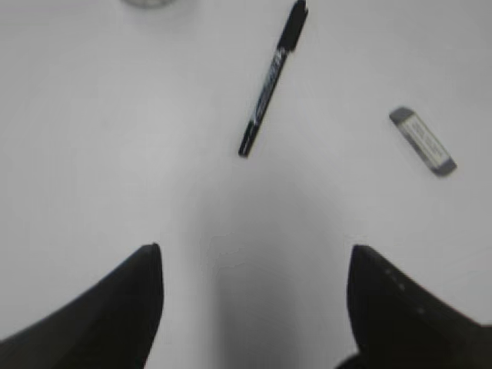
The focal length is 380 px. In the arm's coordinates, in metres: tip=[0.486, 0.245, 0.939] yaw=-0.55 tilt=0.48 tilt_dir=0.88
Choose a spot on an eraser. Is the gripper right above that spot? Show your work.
Eraser: pixel (423, 140)
Where the gripper would land: (233, 236)
Gap right in the image ≈ 0.146 m
Gap up in the image ≈ 0.075 m
Image right, in the arm's axes = (cos(yaw), sin(yaw)) = (cos(-0.55), sin(-0.55)) = (0.853, -0.523)
Image up, in the arm's axes = (-sin(yaw), cos(yaw)) = (0.523, 0.853)
Move = gap right × image right + gap up × image up = 0.146 × (0.853, -0.523) + 0.075 × (0.523, 0.853) = (0.164, -0.012) m
New position = tip + move = (0.486, 0.245) + (0.164, -0.012) = (0.650, 0.233) m
Distance to move = √(0.164² + (-0.012)²) = 0.164 m
Lined up (within 0.02 m)? 0.164 ≥ 0.02, so no
